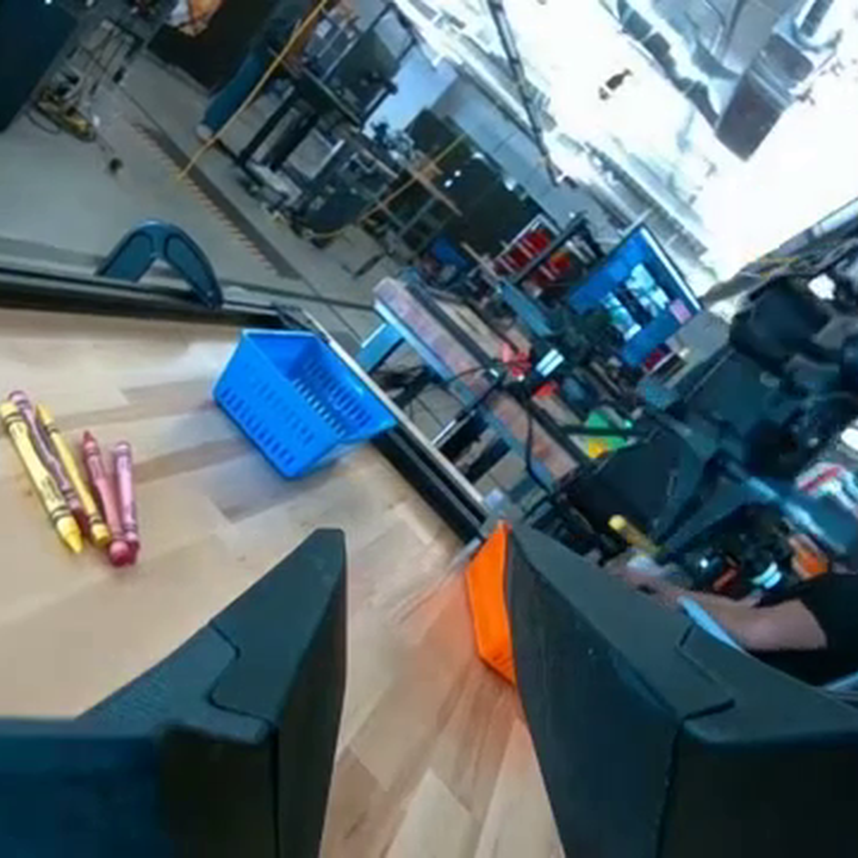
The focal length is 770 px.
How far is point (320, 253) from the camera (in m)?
5.153
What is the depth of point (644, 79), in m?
4.038
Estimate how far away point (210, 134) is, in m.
4.763
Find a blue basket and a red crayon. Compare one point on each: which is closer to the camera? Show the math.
Blue basket: pixel (294, 396), depth: about 54.7 cm
Red crayon: pixel (117, 549), depth: about 36.5 cm
Depths: 36.5 < 54.7
Answer: red crayon
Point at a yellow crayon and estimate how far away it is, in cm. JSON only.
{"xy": [13, 418], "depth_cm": 37.8}
